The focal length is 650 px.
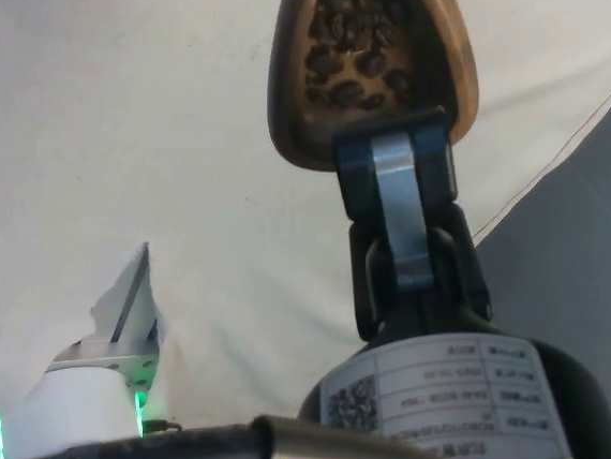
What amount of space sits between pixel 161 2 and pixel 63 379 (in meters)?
0.432

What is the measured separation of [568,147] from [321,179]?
0.965 feet

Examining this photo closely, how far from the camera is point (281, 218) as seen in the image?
65.4 cm

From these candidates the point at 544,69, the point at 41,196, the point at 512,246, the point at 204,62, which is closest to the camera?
the point at 204,62

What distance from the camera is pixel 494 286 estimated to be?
1.528 meters

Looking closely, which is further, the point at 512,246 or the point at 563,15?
the point at 512,246

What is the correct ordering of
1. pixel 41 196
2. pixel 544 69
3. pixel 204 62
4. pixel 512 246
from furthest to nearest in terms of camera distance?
pixel 512 246
pixel 544 69
pixel 41 196
pixel 204 62

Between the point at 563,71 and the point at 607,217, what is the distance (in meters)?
0.766

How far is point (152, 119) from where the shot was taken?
51.1 centimetres

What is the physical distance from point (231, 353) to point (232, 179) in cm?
30.6

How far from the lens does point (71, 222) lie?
0.565m

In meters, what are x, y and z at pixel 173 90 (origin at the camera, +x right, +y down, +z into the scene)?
(-0.100, -0.105, 0.496)

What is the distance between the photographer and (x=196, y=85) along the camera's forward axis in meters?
0.500

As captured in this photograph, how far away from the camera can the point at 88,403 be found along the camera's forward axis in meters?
0.692

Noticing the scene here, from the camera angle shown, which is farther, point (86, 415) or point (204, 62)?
point (86, 415)

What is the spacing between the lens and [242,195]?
0.610 m

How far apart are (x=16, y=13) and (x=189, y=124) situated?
151mm

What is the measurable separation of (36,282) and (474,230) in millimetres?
492

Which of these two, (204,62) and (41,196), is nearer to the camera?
(204,62)

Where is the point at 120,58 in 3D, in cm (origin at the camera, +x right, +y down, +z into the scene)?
(-12.9, -11.9, 46.2)

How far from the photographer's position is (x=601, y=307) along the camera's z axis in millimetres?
1305

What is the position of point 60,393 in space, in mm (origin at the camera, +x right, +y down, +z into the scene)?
(-257, 172, 687)

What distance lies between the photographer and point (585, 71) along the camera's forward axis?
636 millimetres
